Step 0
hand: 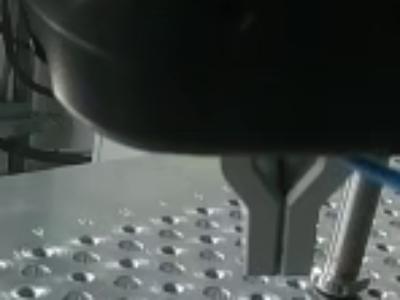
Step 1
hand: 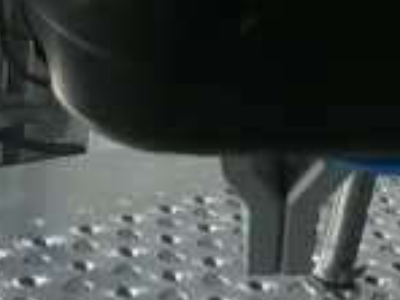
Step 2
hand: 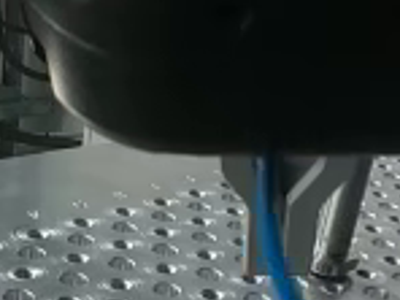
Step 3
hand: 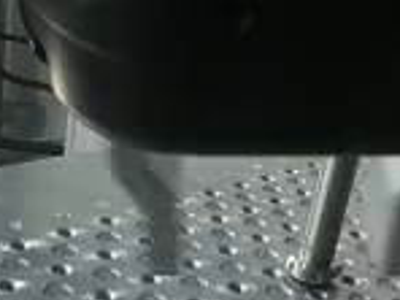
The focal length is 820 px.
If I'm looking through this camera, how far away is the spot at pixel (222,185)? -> about 35.4 centimetres
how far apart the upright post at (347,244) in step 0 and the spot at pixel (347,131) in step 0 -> about 18.3 centimetres
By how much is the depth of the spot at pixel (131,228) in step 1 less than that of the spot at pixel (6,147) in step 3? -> 182.5 centimetres
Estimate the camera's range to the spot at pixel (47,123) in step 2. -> about 216.2 centimetres
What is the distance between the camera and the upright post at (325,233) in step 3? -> about 26.9 centimetres
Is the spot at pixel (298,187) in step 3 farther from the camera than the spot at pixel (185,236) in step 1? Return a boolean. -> true
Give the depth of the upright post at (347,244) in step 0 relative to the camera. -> about 26.4 centimetres
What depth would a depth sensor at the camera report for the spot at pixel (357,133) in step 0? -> about 8.6 centimetres
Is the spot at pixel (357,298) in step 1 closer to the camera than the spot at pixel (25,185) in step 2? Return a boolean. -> true
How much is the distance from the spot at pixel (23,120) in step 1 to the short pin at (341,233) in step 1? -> about 192.1 centimetres
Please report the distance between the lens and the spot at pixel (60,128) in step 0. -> about 215.1 centimetres
